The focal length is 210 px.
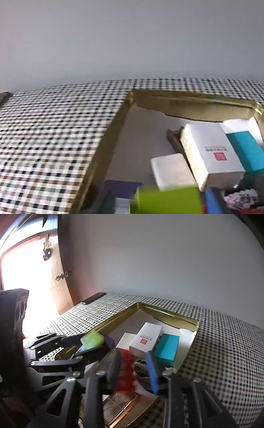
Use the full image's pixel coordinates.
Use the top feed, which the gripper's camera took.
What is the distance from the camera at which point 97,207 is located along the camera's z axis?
0.095 metres

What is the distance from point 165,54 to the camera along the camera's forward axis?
0.463 meters

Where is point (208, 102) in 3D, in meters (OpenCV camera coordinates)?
(0.110, -0.008, 0.282)

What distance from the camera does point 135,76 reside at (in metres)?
0.496

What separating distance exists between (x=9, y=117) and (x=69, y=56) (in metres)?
0.200

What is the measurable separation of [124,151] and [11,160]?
0.177 m

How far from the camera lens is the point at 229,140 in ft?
0.684

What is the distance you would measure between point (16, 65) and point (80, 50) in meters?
0.193

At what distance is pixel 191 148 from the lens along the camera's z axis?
7.76 inches

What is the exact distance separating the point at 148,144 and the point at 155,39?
28.4 centimetres

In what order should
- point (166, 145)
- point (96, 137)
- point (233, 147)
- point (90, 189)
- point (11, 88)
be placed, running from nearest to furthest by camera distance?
1. point (90, 189)
2. point (233, 147)
3. point (166, 145)
4. point (96, 137)
5. point (11, 88)

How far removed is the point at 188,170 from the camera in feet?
0.616

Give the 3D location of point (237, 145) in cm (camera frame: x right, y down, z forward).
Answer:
(11.6, 4.0, 20.0)

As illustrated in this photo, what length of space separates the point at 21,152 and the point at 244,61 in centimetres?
51.6

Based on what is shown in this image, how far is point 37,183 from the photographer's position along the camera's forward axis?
0.221 m

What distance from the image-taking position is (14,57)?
474 millimetres

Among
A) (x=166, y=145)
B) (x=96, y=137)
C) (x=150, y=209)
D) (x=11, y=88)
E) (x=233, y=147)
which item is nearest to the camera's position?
(x=150, y=209)

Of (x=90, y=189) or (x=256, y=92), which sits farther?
(x=256, y=92)

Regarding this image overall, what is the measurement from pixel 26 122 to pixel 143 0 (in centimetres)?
34.3

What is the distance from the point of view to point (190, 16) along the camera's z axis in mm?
414

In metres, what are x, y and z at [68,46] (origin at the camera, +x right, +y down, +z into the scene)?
(-0.155, -0.150, 0.462)

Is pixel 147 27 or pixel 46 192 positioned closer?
pixel 46 192

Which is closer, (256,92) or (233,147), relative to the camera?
(233,147)
